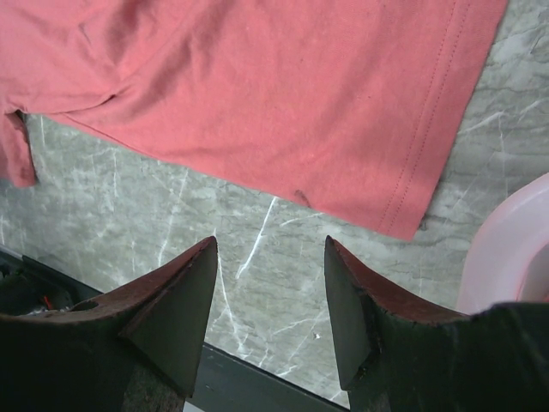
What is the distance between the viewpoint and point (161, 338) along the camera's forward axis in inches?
3.26

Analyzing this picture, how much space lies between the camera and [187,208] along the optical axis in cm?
28.9

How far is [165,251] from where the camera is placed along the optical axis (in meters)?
0.328

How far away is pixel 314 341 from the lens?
0.931ft

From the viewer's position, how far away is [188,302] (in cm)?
10.5

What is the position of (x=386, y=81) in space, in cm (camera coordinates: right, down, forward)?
(5.7, -6.6, 18.1)

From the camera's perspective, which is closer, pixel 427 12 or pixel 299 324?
pixel 427 12

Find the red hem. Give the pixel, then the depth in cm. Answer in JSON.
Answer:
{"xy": [415, 153], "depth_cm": 18.6}

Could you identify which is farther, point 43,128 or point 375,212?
point 43,128

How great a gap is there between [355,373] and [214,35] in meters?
0.208

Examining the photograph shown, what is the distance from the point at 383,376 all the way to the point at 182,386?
0.065 metres

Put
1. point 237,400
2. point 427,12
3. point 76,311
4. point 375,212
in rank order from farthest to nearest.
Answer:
point 237,400 → point 375,212 → point 427,12 → point 76,311

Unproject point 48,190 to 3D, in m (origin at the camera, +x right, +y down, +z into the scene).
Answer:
(-0.268, -0.016, 0.384)

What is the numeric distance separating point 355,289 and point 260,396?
0.316 m

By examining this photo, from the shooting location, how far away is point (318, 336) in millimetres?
279

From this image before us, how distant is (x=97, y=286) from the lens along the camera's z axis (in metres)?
0.423

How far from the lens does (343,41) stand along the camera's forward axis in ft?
0.597

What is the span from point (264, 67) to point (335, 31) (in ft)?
0.159
